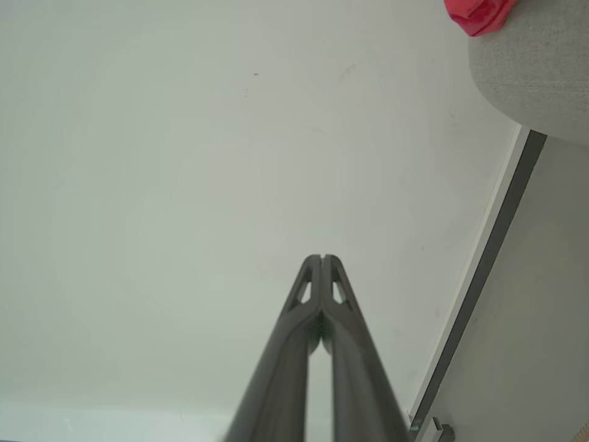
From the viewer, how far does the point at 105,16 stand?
541 mm

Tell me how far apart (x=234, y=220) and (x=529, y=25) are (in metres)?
0.585

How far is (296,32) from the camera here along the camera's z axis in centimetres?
53.4

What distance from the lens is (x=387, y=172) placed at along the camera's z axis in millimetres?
627

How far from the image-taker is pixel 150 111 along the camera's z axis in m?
0.601

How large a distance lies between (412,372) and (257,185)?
2.455 feet

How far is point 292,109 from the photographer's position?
1.919ft

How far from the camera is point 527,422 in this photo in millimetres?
534

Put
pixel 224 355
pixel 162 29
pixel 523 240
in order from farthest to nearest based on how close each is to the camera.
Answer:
pixel 224 355
pixel 523 240
pixel 162 29

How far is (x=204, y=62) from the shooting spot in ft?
1.842

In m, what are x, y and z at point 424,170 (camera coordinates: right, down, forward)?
(0.275, -0.108, 0.621)

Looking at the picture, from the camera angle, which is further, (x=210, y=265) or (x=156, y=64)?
(x=210, y=265)

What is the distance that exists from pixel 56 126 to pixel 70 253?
0.948ft

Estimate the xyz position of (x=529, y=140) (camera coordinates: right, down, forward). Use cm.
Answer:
(48.3, -16.9, 57.7)

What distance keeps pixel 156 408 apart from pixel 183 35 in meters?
1.049

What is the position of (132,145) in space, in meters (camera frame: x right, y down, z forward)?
(-0.314, -0.146, 0.629)

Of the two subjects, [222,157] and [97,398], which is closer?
[222,157]

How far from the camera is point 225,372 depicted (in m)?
0.895

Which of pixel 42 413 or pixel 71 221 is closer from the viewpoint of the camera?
pixel 71 221

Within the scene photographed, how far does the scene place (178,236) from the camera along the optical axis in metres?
0.710

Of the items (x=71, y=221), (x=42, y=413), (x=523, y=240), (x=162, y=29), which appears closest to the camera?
(x=162, y=29)

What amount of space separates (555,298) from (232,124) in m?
0.709

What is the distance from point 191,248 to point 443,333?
2.347ft
